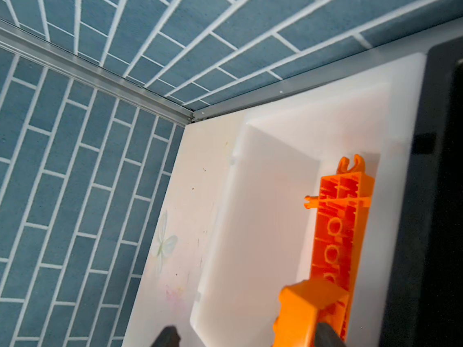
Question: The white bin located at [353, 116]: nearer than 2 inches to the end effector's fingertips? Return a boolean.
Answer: false

